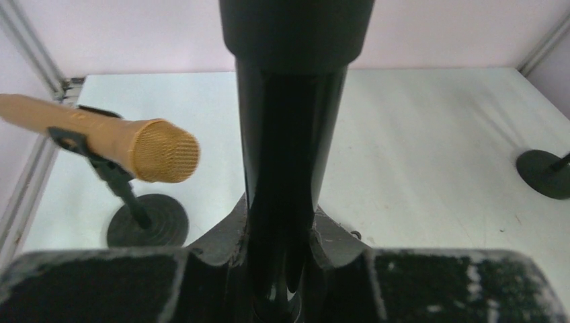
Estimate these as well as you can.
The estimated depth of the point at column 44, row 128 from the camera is 24.5 cm.
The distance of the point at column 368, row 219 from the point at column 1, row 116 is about 47.7 cm.
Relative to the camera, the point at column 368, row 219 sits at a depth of 47.8 cm.
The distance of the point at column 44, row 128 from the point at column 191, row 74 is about 43.9 cm.
